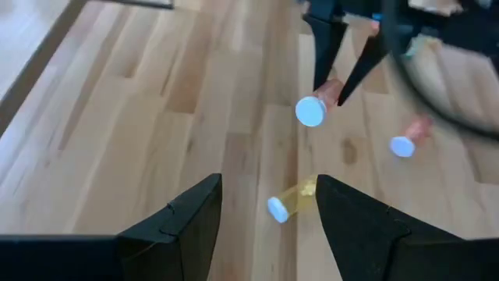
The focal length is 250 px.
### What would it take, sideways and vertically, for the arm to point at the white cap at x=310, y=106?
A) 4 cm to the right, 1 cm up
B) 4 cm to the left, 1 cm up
A

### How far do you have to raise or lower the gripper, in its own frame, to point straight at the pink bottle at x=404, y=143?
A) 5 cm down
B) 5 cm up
A

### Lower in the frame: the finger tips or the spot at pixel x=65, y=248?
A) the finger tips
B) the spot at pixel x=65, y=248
B

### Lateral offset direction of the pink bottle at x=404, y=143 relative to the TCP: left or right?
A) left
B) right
B

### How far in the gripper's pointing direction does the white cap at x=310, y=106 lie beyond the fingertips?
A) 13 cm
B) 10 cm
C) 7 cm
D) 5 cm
A

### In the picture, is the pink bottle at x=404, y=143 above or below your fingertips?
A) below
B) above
B

